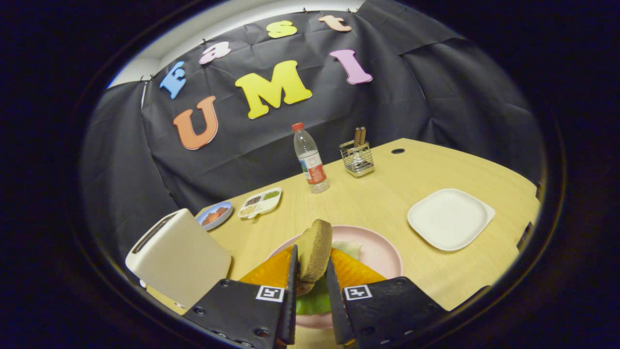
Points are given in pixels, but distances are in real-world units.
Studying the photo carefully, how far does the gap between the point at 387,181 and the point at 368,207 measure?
0.13m

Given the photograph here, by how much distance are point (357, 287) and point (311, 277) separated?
0.04m

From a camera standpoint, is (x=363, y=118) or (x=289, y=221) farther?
(x=363, y=118)

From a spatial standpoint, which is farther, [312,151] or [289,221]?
[312,151]

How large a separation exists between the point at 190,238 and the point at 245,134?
2.258ft

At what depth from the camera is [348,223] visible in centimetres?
28.9

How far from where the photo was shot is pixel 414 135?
82.3 centimetres

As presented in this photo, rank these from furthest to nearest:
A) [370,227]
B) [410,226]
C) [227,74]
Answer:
[227,74] → [370,227] → [410,226]

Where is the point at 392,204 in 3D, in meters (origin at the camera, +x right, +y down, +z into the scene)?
(0.162, 0.066, 0.291)

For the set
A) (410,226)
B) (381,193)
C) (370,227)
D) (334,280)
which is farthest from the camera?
(381,193)

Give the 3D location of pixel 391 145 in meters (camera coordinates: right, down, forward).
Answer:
(0.390, -0.182, 0.708)

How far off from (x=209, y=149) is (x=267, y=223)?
642mm

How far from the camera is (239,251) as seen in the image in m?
0.29

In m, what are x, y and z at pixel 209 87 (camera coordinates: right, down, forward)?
(-0.620, -0.609, 0.596)

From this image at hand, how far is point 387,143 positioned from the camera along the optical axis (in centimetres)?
77.5

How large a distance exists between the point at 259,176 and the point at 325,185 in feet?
1.56

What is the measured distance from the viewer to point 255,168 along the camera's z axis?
791 millimetres

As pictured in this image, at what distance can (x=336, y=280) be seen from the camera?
3.10 inches

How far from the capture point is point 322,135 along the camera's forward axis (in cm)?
79.4

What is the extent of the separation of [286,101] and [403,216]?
0.78 meters

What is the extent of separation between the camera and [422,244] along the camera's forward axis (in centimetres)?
16.9

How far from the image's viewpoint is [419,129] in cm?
80.3

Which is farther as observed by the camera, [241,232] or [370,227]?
[241,232]
